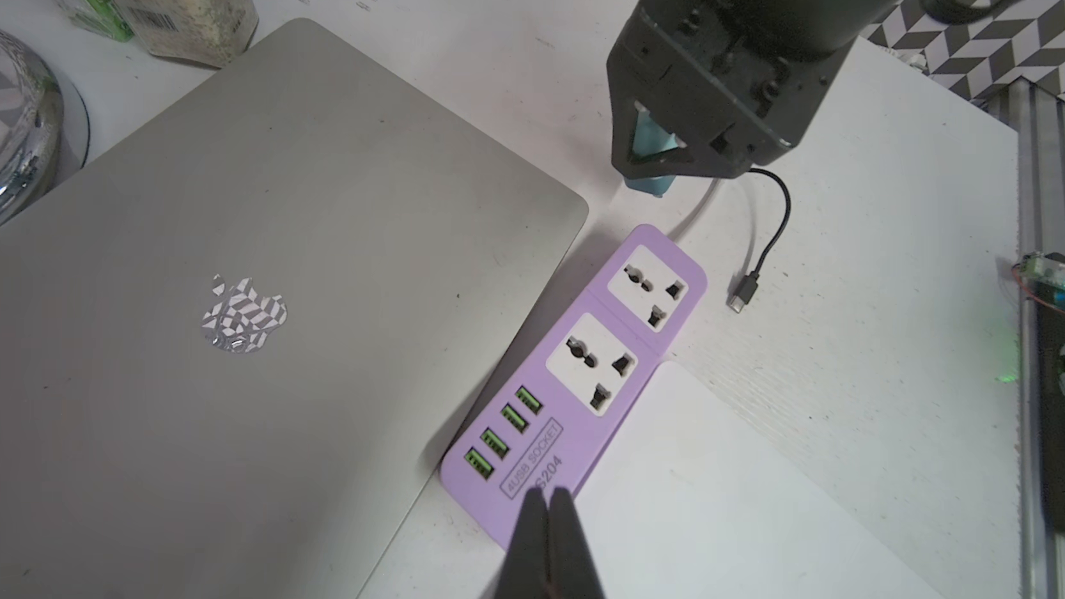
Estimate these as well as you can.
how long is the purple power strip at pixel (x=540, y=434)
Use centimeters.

15 centimeters

